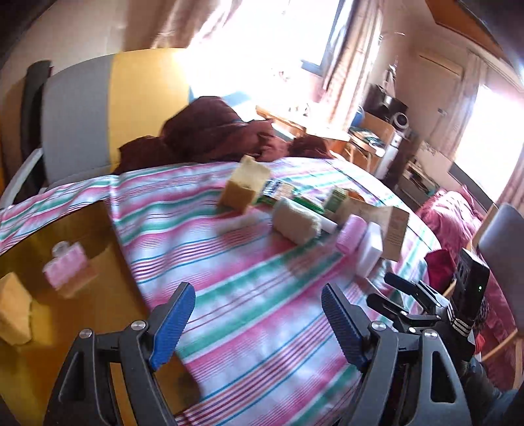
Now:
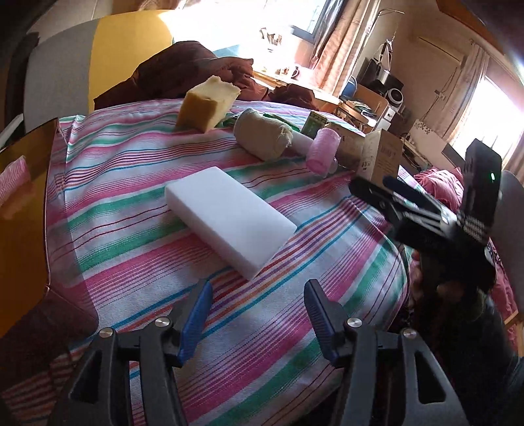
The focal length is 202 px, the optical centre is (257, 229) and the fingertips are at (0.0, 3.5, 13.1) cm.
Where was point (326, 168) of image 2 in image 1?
[349, 250]
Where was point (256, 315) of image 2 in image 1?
[302, 373]
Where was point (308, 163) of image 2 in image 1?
[336, 245]
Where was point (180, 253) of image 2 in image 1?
[253, 338]
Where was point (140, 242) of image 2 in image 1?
[223, 334]
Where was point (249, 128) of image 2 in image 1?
[285, 219]
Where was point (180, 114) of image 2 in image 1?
[221, 197]
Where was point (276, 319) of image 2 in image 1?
[314, 373]
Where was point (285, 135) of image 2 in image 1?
[315, 227]
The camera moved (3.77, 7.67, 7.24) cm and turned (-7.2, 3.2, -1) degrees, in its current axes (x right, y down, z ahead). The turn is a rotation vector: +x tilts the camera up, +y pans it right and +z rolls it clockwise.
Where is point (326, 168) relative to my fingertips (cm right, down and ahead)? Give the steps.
In image 1: (349, 250)
Lens distortion: too large to triangulate
Depth ~ 24.9 cm
Right of the camera ~ 9.1 cm
Down from the camera ~ -8.1 cm
Offset = (right, down, depth) - fingertips = (9.1, -8.1, 24.9) - (0.0, 3.5, 13.1) = (9.1, -11.6, 11.8) cm
Between the fingers? no
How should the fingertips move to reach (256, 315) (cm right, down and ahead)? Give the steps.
In image 1: (302, 373)
Lens distortion: too large to triangulate
Depth ~ 12.4 cm
Right of the camera ~ -0.1 cm
Down from the camera ~ 5.7 cm
Offset = (right, down, depth) - fingertips = (-0.1, 5.7, 12.4) - (0.0, 3.5, 13.1) = (-0.1, 2.2, -0.7) cm
Between the fingers? no
